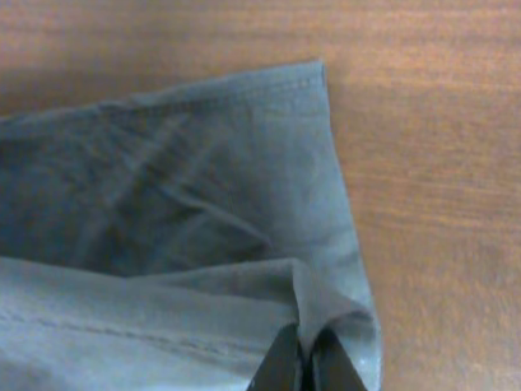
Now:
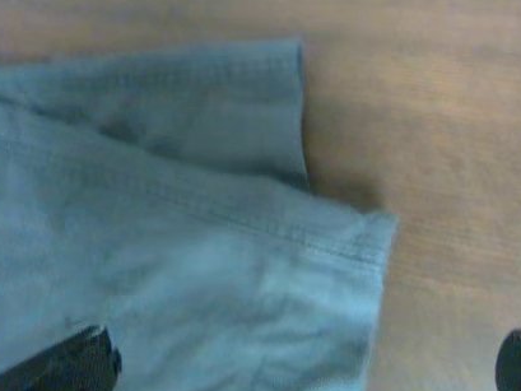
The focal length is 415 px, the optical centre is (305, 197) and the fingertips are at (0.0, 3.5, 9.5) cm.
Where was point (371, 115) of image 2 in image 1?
[385, 94]
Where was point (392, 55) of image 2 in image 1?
[399, 48]
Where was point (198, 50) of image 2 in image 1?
[240, 77]
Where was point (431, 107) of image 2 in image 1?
[432, 84]
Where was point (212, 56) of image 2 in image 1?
[253, 81]
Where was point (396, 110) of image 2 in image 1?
[405, 88]
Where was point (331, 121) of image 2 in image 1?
[355, 102]
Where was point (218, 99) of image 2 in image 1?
[262, 114]
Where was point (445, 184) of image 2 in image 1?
[449, 141]
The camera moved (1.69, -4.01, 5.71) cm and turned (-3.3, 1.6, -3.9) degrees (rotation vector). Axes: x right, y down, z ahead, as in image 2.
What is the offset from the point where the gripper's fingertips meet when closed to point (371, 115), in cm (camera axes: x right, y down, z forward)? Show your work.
In image 1: (385, 94)
Lens distortion: small
With the camera's turn undone = (385, 94) rotated by (3.3, -1.6, 3.9) degrees = (382, 74)
Disparity in y = 74 − 115 = -41 px
Pixels from centre = 74 − 197 = -123 px
Depth = (focal length × move down − pixels from centre × move ahead) / disparity = (415 × (-4.01) − (-123) × 5.71) / (-41) = (-1664.15 − (-702.33)) / (-41) = -961.82 / (-41) = 23.5 cm
Right of the camera = (x − centre x) × depth / focal length = (371 − 305) × 23.5 / 415 = 3.7 cm
Down from the camera = (y − centre y) × depth / focal length = (115 − 197) × 23.5 / 415 = -4.6 cm
Offset = (right, down, depth) − fingertips = (3.7, -4.6, 23.5) − (0.0, 3.5, 9.5) = (3.7, -8.1, 14.0) cm
Is that point where the fingertips would close? no
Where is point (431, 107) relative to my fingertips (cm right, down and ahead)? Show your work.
In image 1: (432, 84)
Lens distortion: small
With the camera's turn undone = (432, 84) rotated by (3.3, -1.6, 3.9) degrees = (430, 68)
Disparity in y = 68 − 107 = -39 px
Pixels from centre = 68 − 197 = -129 px
Depth = (focal length × move down − pixels from centre × move ahead) / disparity = (415 × (-4.01) − (-129) × 5.71) / (-39) = (-1664.15 − (-736.59)) / (-39) = -927.56 / (-39) = 23.8 cm
Right of the camera = (x − centre x) × depth / focal length = (431 − 305) × 23.8 / 415 = 7.2 cm
Down from the camera = (y − centre y) × depth / focal length = (107 − 197) × 23.8 / 415 = -5.2 cm
Offset = (right, down, depth) − fingertips = (7.2, -5.2, 23.8) − (0.0, 3.5, 9.5) = (7.2, -8.7, 14.3) cm
Is that point where the fingertips would close? no
